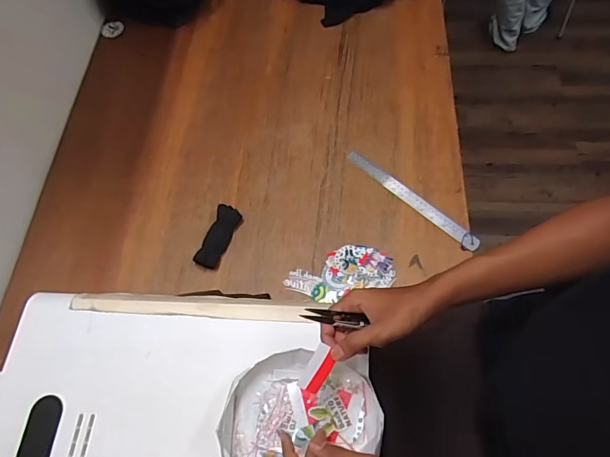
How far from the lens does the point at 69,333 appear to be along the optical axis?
2.028ft

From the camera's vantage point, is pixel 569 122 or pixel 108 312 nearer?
pixel 108 312

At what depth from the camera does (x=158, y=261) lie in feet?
2.79

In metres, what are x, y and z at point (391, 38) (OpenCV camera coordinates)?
(0.223, -0.488, 1.063)

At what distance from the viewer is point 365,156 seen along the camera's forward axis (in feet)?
2.98

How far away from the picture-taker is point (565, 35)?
2088 millimetres

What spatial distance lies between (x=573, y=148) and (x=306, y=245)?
5.197 feet

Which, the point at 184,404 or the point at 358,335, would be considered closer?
the point at 358,335

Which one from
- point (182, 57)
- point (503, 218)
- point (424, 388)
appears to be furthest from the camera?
point (503, 218)

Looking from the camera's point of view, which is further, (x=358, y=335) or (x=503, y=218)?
(x=503, y=218)

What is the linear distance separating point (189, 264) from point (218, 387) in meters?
0.31

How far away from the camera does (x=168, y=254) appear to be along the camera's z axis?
85.8 cm

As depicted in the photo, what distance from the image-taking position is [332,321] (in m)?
0.48

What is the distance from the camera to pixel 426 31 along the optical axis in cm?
107.7

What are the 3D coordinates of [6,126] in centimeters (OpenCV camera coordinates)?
(-61.5, -21.2, 91.6)

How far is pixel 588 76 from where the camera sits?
1.97 m

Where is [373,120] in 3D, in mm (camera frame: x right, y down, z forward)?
(159, -249, 955)

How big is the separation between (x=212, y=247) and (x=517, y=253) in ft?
1.86

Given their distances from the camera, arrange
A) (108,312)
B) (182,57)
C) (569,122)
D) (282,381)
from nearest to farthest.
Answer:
(282,381), (108,312), (182,57), (569,122)

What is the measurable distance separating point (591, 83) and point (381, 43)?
1.53 m

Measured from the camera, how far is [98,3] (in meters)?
1.16

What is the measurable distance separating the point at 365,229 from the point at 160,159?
48.2cm

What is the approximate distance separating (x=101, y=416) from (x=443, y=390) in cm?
51.7
